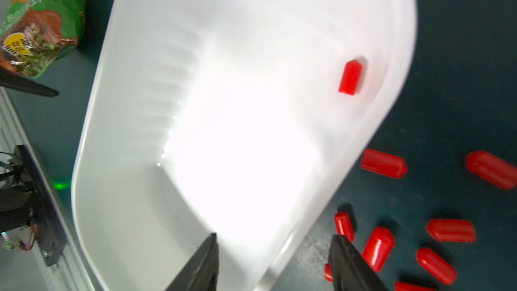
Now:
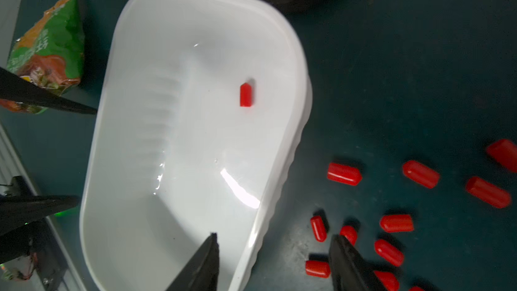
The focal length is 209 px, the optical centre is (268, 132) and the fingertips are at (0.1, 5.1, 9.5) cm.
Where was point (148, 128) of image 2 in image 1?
[156, 88]
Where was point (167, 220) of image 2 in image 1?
[171, 197]
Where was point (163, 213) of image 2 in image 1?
[167, 188]
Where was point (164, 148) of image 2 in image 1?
[175, 113]
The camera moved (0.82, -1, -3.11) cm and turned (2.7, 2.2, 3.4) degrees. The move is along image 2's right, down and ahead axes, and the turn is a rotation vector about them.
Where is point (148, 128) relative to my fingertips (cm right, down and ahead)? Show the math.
Match in image 1: (156, 88)
Lens distortion: small, but non-square pixels can throw off triangulation
Estimated depth ≈ 22.2 cm
Right of the camera = (x - centre x) × depth / focal length = (148 - 268) × 22.2 / 209 = -12.7 cm
Down from the camera = (y - centre y) × depth / focal length = (128 - 132) × 22.2 / 209 = -0.4 cm
Offset = (right, down, depth) - fingertips = (-12.7, -0.4, 22.2) - (0.1, 5.1, 9.5) = (-12.8, -5.5, 12.7) cm
Would the fingertips close on that exact spot? no
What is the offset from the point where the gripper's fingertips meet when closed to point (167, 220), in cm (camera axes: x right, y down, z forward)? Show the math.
Match in image 1: (171, 197)
Lens distortion: small
Corrected for the turn = (171, 197) rotated by (-2.7, -2.2, -3.4) degrees = (164, 215)
Disparity in y = 215 - 220 = -5 px, too small to triangulate
Estimated depth ≈ 22.2 cm
Right of the camera ≈ -10.7 cm
Down from the camera ≈ 8.8 cm
Offset = (right, down, depth) - fingertips = (-10.7, 8.8, 22.2) - (0.1, 5.1, 9.5) = (-10.8, 3.7, 12.7) cm
Would the fingertips close on that exact spot? no
